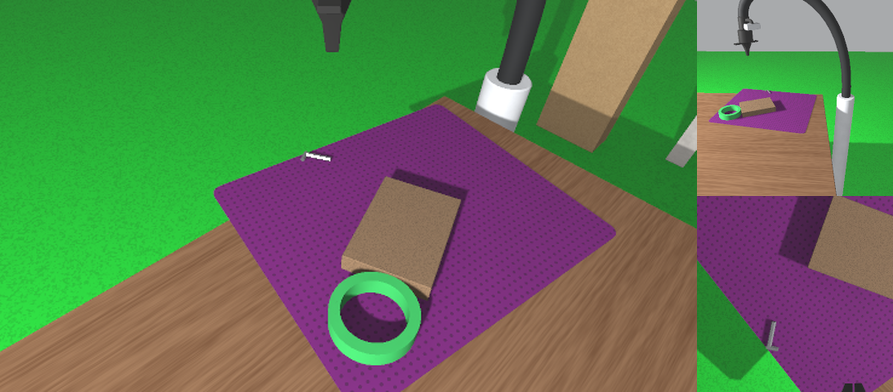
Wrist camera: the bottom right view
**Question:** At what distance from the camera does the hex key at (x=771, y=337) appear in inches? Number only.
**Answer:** 15.2

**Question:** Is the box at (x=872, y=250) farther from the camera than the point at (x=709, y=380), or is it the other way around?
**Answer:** point at (x=709, y=380)

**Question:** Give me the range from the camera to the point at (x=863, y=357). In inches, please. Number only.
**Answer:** 14.2

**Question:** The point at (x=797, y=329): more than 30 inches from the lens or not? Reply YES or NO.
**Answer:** NO.

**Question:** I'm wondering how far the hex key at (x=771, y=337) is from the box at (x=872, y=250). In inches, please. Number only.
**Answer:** 7.9

